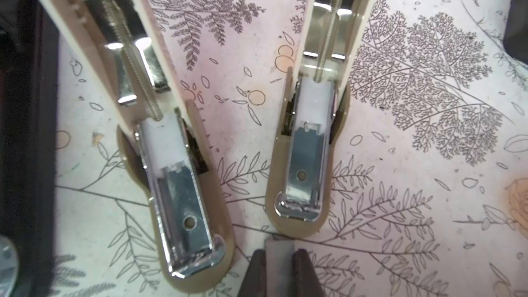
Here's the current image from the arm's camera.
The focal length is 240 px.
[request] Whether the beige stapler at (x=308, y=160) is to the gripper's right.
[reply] yes
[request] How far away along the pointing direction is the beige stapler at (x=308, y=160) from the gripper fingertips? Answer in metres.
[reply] 0.02
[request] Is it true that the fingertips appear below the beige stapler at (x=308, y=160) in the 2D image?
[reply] yes
